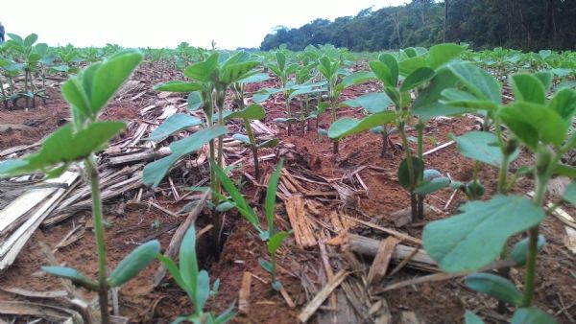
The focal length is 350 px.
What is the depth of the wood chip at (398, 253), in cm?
21.6
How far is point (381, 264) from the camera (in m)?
0.209
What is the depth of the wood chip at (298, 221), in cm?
25.9
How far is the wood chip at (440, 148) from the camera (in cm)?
38.8
